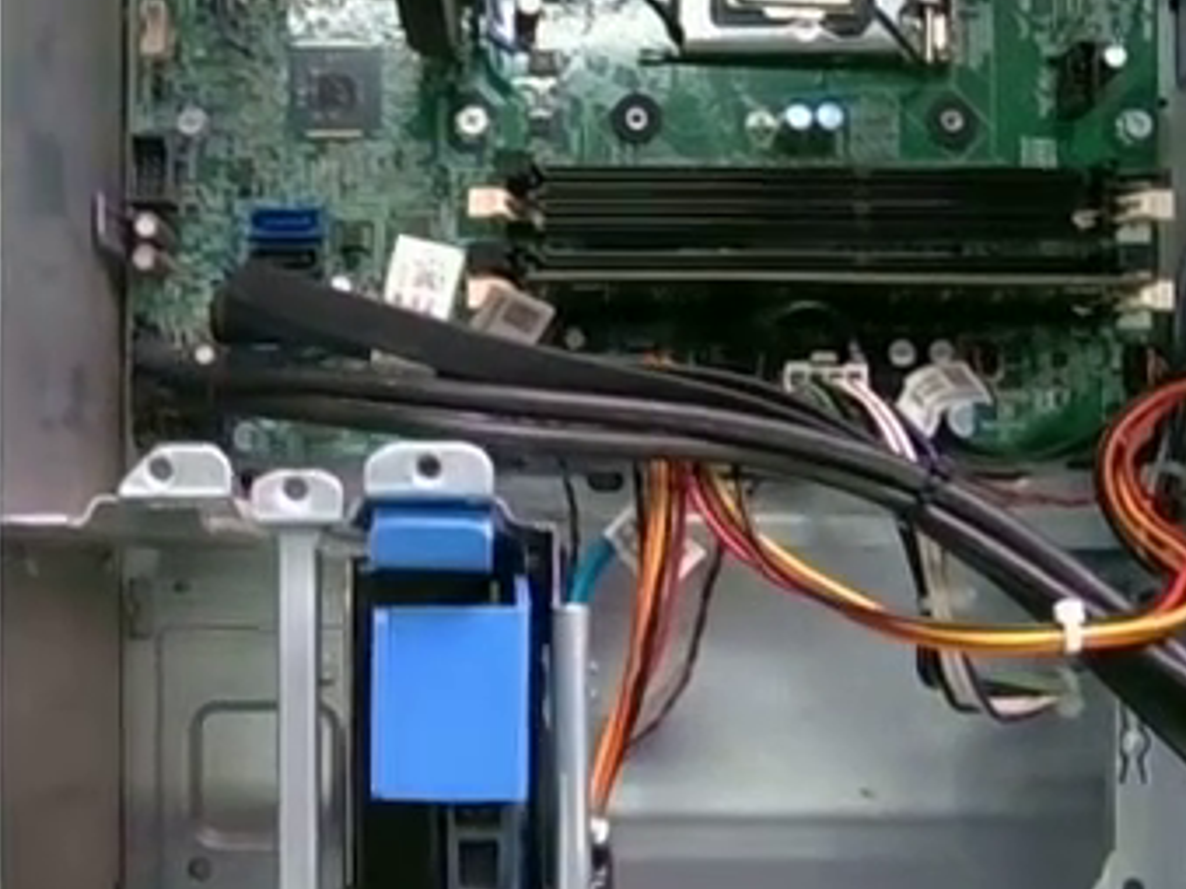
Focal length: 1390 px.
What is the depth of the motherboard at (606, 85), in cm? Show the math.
Actual size ≈ 24.3 cm
Opposite edges: (134, 85), (1159, 85)
Size in the image = 1159 - 134 = 1025 px
Depth = focal length · actual size / size in the image = 1390 · 24.3 / 1025 = 33.0 cm
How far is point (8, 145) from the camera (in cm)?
25.4
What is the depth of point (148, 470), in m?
0.187
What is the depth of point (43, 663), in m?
0.278
